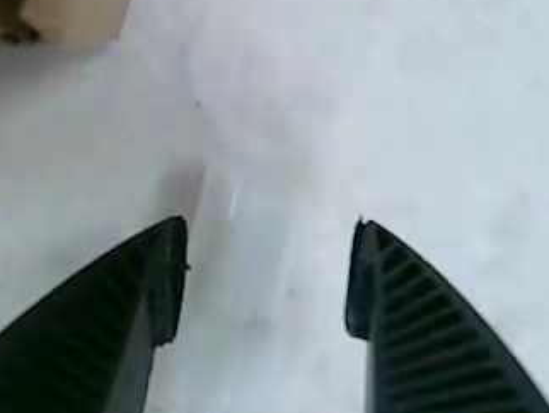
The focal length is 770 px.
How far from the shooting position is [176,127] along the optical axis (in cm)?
13.9

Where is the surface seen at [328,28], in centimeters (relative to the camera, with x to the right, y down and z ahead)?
(1.0, -3.2, 13.6)

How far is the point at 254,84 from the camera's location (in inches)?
5.41

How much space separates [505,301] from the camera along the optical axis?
0.486 feet

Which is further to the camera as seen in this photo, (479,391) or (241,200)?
(241,200)

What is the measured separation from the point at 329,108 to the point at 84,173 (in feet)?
0.15

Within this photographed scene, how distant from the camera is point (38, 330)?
0.11m

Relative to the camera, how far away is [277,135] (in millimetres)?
139

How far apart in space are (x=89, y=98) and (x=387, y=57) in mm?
54

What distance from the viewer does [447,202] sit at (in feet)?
0.47

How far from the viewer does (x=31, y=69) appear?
0.14 m

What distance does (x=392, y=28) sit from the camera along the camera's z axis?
13.7 centimetres

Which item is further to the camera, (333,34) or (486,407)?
(333,34)

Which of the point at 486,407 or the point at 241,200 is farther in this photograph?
the point at 241,200

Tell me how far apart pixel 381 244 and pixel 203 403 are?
49mm

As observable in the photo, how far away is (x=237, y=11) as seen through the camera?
0.443 feet

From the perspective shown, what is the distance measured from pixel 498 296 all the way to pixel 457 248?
0.01 metres

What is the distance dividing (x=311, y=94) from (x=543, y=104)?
0.04 meters

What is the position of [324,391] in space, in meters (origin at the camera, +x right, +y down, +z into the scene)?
(0.010, 0.035, 0.150)

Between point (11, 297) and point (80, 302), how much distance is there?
0.119 ft

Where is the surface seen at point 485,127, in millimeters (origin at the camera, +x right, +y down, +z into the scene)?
(38, -15, 141)
